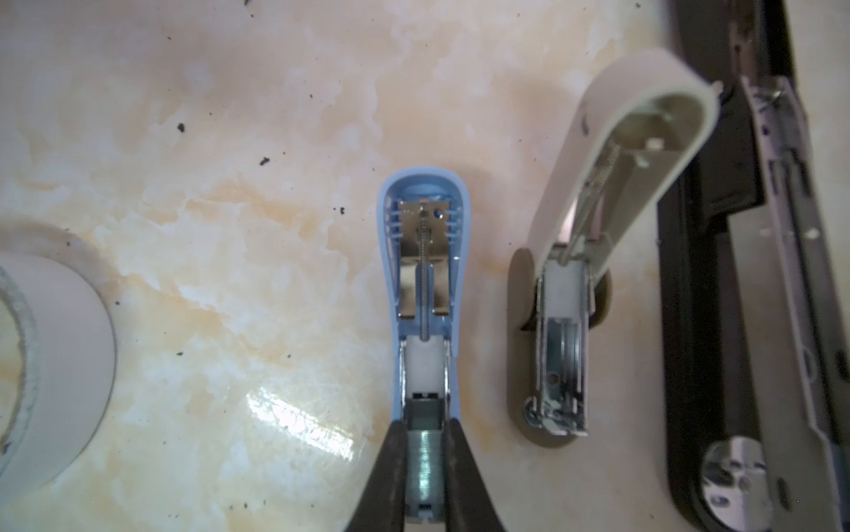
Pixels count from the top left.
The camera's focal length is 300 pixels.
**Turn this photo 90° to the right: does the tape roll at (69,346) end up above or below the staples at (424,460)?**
Above.

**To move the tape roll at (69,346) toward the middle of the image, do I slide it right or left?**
Right.

